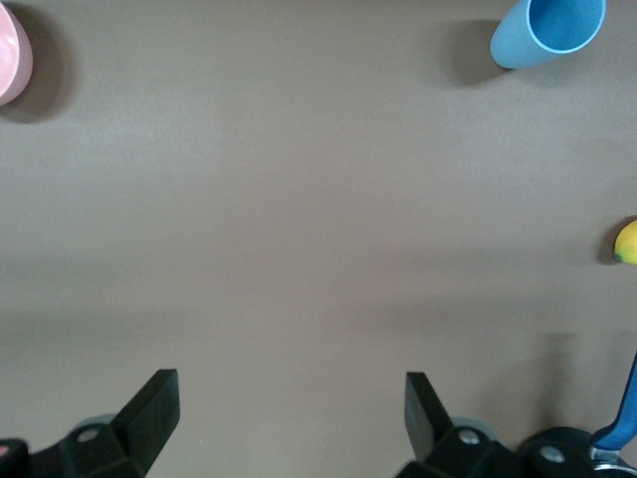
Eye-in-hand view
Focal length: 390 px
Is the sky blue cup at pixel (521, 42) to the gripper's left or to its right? Right for the sky blue cup at pixel (521, 42).
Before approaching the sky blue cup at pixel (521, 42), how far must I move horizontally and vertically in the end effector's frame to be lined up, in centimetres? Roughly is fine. In the tool frame, pointing the fingers straight at the sky blue cup at pixel (521, 42) calls for a shift of 23 cm to the right and 24 cm up.
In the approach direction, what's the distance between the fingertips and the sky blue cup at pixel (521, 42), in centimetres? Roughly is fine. The sky blue cup at pixel (521, 42) is 27 cm ahead.
